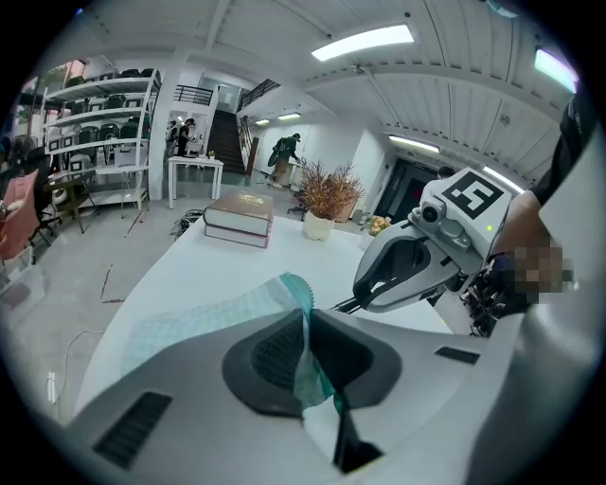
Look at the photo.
### How far from the camera would you say point (392, 202) is (m)? Leave out the unit.
4.41

### Please tell me the depth of point (214, 195) as seen from the camera. Report lengths in m. Leave out the unit.
2.25

### I'm checking: point (233, 126) further than 9m from the camera?
No.

### Let me know the depth of point (236, 211). Report lengths in m. Leave out the unit.
0.31

### how far away is point (229, 162) from the camera in this shot
Report lengths in m. Leave out the unit.
3.98

